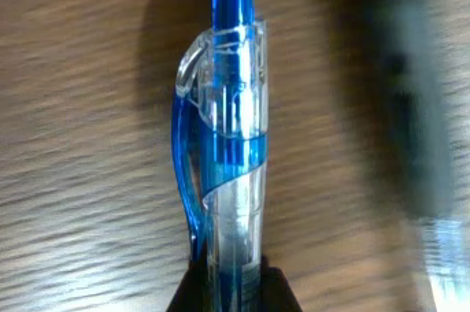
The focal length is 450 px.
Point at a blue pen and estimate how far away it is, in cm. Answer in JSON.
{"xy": [221, 88], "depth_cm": 7.2}
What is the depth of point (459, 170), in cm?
8.8
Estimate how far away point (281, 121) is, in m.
0.082
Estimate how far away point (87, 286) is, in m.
0.097
